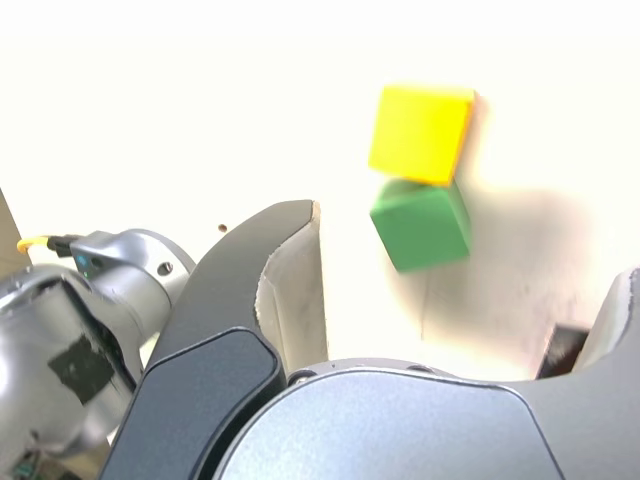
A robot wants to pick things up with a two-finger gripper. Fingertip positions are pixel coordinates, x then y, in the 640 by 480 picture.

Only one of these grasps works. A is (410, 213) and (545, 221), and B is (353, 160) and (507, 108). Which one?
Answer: B

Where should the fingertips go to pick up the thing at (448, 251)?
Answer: [[359, 173], [476, 166]]

